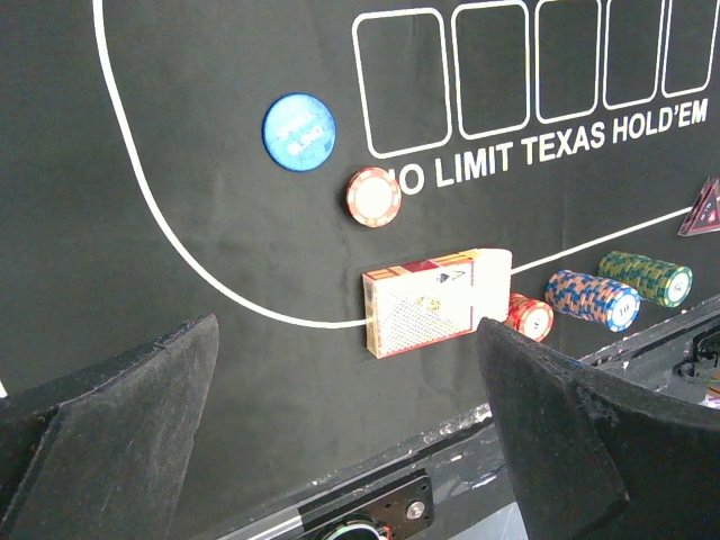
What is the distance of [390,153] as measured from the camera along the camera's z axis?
0.32 m

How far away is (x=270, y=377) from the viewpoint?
33.5 cm

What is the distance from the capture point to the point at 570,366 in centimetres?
9.8

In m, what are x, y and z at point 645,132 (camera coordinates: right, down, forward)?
(0.287, -0.138, 0.425)

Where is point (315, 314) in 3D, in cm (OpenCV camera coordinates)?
(-2.7, 3.1, 33.5)

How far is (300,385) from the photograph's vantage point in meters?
0.35

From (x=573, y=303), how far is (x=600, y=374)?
1.123 feet

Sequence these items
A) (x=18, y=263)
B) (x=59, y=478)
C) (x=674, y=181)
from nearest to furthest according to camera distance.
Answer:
(x=59, y=478), (x=18, y=263), (x=674, y=181)

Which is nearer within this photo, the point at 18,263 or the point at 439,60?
the point at 18,263

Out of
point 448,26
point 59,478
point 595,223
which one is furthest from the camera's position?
point 595,223

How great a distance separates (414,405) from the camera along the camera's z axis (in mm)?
402

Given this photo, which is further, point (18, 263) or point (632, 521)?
point (18, 263)

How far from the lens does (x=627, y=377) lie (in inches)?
21.04

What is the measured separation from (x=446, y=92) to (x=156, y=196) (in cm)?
21.7

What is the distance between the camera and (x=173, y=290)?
289mm

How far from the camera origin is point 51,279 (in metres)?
0.26

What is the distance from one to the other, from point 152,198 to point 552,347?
1.321 ft

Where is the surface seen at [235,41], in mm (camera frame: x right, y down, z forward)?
(-70, -140, 263)

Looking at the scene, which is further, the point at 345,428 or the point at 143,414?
the point at 345,428

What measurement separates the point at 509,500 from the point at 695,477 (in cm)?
51.8

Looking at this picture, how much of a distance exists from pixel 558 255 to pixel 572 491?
37.5 centimetres

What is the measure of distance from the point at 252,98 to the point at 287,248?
0.10m

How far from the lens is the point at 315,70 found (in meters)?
0.29
